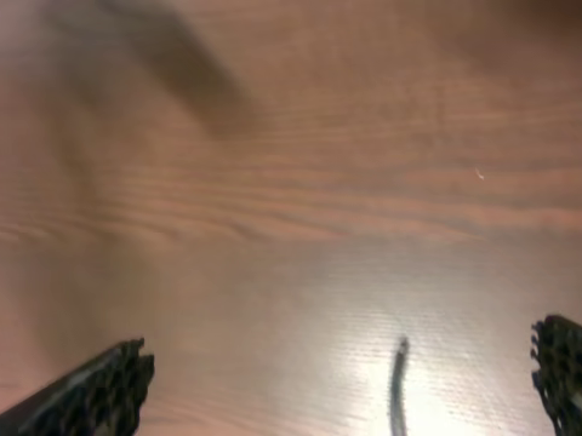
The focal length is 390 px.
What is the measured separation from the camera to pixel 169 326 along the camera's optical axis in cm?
39.6

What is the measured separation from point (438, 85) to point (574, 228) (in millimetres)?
132

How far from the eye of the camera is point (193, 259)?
0.378 m

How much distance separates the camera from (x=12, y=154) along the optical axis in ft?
1.604

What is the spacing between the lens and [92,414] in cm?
7.8

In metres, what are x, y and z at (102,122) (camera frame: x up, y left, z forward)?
(0.098, 0.193, 0.421)

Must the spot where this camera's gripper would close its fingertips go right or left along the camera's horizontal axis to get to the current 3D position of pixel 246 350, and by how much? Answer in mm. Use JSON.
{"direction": "left", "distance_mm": 47}

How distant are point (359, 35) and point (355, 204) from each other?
0.128 m

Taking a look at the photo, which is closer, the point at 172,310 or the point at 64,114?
the point at 172,310

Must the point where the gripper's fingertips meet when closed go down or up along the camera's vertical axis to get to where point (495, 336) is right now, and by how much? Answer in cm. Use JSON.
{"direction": "down", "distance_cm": 4.8}

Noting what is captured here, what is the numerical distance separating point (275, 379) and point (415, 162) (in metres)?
0.218

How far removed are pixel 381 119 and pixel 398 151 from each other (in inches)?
1.11

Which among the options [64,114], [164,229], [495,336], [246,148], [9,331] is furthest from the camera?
[9,331]

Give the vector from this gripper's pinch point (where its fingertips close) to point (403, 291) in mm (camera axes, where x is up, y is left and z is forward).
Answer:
(-21, -76, 194)

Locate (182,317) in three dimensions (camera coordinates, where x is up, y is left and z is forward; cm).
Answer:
(-9.6, 10.3, 38.7)

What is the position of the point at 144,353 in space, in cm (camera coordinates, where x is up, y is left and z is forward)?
(-13.7, 14.7, 41.2)

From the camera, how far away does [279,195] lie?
0.332 meters

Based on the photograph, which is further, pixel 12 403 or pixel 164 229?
pixel 12 403

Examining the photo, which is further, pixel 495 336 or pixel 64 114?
pixel 64 114

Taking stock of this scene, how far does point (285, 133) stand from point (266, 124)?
2.1 centimetres

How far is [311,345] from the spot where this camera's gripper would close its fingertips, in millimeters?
243

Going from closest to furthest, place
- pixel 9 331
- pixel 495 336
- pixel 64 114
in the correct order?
pixel 495 336 → pixel 64 114 → pixel 9 331

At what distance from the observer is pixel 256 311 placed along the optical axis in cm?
34.9

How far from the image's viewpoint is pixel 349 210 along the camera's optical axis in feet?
1.000

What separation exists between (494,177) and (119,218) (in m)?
0.353

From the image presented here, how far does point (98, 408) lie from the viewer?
80 mm

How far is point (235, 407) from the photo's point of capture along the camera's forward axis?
365 mm
